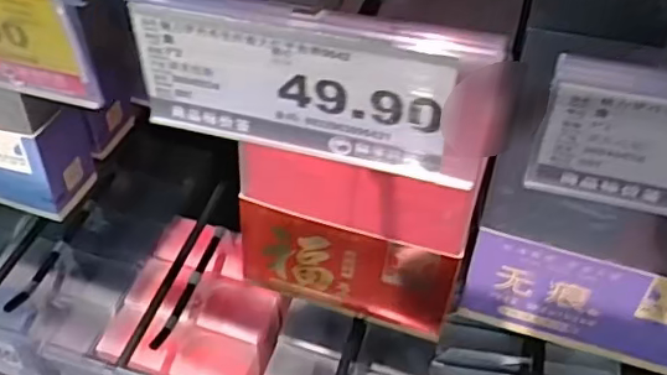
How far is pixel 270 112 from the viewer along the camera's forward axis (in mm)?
207

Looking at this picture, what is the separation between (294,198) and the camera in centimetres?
34.0

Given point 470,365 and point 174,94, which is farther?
point 470,365

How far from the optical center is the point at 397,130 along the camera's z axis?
19.7cm

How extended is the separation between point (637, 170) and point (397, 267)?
0.535 ft

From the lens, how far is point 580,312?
13.75 inches

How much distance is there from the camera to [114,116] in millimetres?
468

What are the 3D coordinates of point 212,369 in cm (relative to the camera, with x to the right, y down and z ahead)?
(-8.6, 13.0, 50.0)

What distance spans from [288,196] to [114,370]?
173 millimetres

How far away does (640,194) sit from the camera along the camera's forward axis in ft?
0.66

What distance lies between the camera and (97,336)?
51.2cm

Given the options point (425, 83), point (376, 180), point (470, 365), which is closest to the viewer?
point (425, 83)

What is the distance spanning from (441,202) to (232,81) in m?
0.14

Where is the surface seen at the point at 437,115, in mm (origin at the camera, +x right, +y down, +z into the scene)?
(27, -19, 189)

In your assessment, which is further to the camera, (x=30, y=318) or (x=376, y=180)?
(x=30, y=318)

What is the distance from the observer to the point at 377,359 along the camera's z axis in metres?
0.51

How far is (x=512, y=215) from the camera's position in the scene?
328 millimetres

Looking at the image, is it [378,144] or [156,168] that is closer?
[378,144]

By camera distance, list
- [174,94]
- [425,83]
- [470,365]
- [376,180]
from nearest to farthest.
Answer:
[425,83] → [174,94] → [376,180] → [470,365]

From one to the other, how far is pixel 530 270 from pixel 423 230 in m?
0.06

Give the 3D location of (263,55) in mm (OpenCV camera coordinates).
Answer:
(-19, -36, 193)

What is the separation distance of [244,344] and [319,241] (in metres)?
0.19

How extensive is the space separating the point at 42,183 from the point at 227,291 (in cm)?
18.3
